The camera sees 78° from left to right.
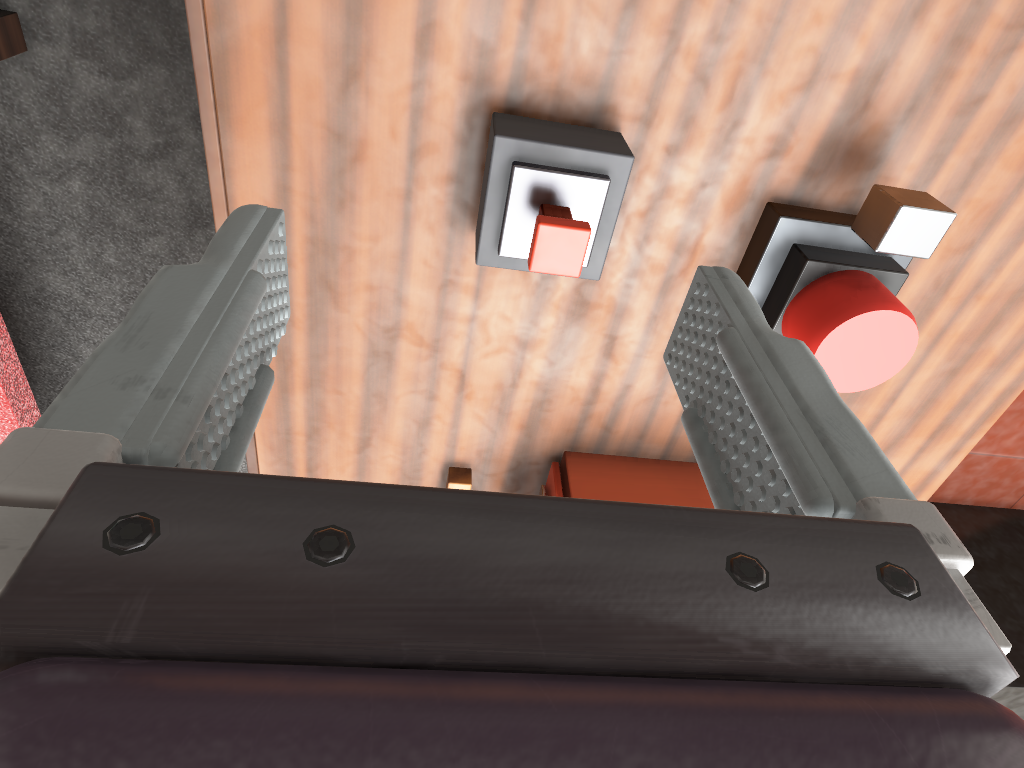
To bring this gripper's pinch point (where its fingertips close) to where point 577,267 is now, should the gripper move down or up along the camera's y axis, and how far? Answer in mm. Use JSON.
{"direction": "up", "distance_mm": 56}

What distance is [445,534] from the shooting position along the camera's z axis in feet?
0.21

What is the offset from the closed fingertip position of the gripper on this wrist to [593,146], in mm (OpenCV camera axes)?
(62, -144, 287)

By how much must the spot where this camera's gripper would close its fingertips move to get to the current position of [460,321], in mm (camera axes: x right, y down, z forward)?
(-43, -35, 429)

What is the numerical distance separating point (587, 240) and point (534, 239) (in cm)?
3.5

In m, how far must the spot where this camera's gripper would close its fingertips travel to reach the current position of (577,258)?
0.28

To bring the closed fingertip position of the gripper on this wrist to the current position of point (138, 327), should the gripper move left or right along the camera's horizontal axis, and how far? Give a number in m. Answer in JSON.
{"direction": "left", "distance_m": 0.053}

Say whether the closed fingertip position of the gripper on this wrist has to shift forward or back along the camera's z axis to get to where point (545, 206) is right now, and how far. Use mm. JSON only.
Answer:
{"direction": "forward", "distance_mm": 290}

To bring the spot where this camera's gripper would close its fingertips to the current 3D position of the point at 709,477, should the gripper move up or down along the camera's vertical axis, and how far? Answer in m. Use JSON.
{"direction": "down", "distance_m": 0.042}

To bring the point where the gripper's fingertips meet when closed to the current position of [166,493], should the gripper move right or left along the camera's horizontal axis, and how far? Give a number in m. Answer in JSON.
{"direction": "left", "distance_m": 0.029}

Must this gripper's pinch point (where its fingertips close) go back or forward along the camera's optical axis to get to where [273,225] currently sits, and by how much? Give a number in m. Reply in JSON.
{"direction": "back", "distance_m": 0.022}

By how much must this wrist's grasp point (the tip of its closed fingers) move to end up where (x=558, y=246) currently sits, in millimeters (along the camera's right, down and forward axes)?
(35, -67, 260)

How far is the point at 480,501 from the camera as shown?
0.223 ft

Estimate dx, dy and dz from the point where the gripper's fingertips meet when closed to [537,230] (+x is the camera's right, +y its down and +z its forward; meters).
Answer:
(0.021, -0.076, 0.253)

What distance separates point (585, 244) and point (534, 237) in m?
0.03

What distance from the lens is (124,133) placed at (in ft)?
3.89

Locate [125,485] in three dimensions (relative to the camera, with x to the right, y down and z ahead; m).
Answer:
(-0.038, 0.010, 0.062)

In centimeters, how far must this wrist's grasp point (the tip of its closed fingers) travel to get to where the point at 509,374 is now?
47.1

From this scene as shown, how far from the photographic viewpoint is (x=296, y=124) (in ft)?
1.53

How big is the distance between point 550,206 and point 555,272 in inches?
2.12
